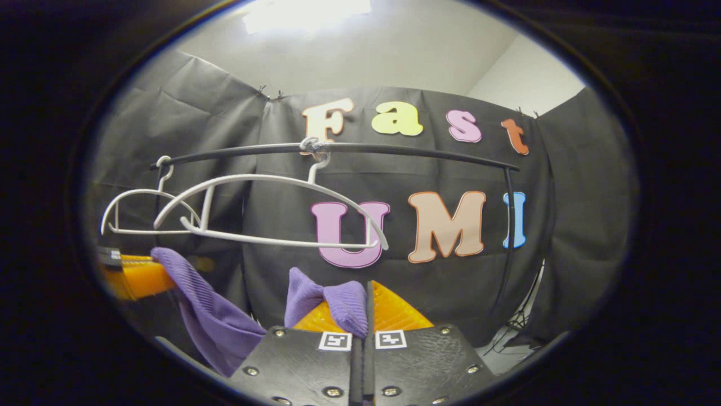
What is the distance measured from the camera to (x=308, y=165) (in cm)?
74.1

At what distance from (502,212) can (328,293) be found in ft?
2.689

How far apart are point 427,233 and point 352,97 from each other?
833mm

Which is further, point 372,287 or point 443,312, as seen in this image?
point 443,312

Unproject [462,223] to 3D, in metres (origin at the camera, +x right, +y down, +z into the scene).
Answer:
(0.396, 0.073, 0.628)

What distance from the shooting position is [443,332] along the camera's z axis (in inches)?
2.28

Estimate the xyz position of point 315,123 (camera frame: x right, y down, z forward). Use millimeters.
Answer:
(-224, -452, 761)

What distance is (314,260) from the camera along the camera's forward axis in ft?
2.126

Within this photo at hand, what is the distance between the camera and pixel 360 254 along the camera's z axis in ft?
2.175

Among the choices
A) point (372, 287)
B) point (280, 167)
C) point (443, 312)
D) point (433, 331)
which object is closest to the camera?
point (433, 331)

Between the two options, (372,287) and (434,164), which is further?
(434,164)

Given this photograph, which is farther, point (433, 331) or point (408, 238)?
point (408, 238)

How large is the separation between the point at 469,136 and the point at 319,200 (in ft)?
2.548

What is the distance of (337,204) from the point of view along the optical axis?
0.698m

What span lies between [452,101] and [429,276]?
3.313 feet

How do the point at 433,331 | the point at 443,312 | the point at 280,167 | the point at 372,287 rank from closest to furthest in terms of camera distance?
the point at 433,331
the point at 372,287
the point at 443,312
the point at 280,167

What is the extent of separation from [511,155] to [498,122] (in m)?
0.243

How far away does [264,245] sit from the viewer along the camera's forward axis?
653mm

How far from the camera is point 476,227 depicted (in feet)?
2.038

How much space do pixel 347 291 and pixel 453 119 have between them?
37.70 inches

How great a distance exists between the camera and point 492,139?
677 mm

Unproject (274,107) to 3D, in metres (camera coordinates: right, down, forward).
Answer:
(-0.525, -0.670, 0.819)

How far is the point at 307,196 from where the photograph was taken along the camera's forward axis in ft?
2.319
